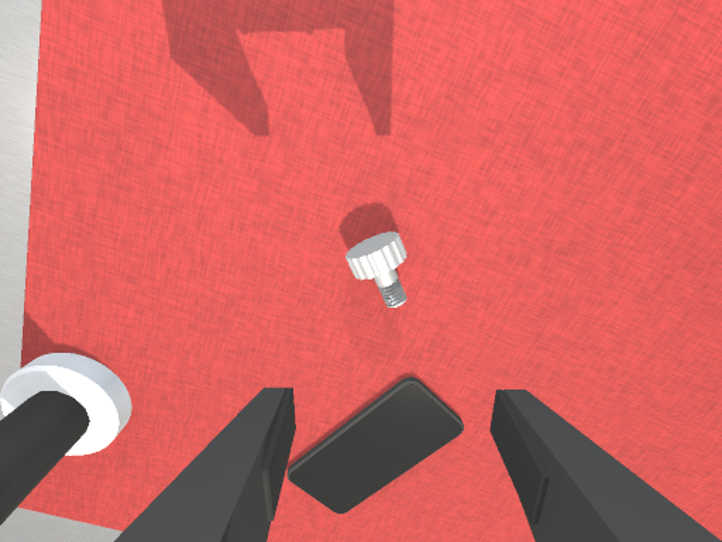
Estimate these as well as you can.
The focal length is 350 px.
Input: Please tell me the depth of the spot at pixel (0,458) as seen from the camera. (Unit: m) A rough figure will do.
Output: 0.22 m
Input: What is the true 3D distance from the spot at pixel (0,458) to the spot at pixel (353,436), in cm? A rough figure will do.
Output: 23 cm
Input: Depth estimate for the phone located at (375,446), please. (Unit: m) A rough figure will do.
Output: 0.31 m
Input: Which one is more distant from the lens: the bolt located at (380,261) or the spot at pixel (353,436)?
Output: The spot at pixel (353,436)
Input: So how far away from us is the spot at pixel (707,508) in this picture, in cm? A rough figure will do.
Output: 35 cm
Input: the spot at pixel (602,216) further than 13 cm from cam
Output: Yep
